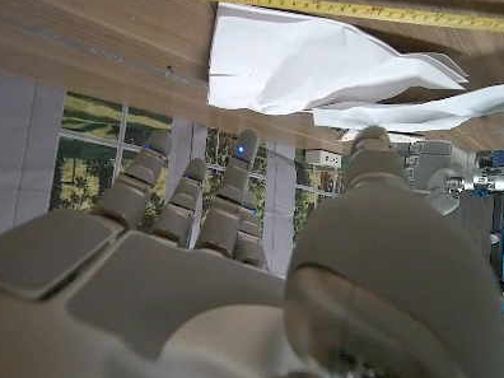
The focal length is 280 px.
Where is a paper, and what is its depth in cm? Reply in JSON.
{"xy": [295, 63], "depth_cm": 34.3}
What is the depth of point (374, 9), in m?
0.229
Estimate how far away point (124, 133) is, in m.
0.652
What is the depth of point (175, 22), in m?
0.292
